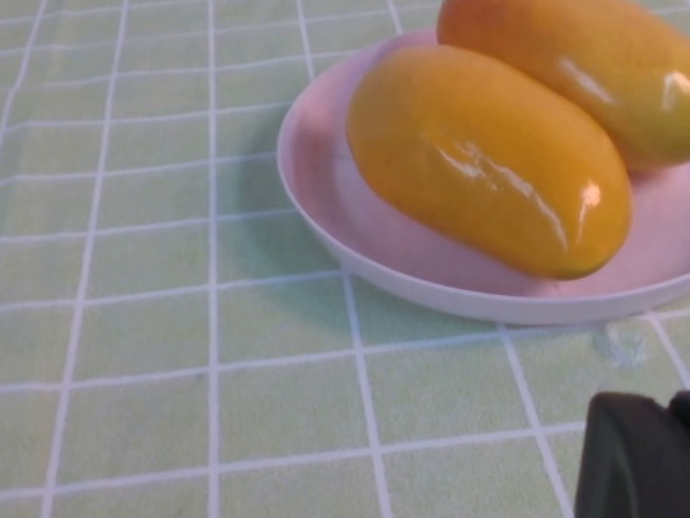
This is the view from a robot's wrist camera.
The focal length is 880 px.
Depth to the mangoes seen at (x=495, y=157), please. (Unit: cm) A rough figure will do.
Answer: 28 centimetres
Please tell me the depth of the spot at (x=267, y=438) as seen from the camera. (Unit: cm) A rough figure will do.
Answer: 27 centimetres
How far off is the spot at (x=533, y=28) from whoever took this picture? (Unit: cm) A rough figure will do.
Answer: 33 centimetres
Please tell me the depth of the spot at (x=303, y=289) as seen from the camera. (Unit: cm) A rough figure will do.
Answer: 32 centimetres
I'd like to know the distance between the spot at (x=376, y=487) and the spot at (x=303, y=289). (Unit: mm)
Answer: 88 millimetres
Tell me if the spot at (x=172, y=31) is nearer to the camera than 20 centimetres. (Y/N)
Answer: N
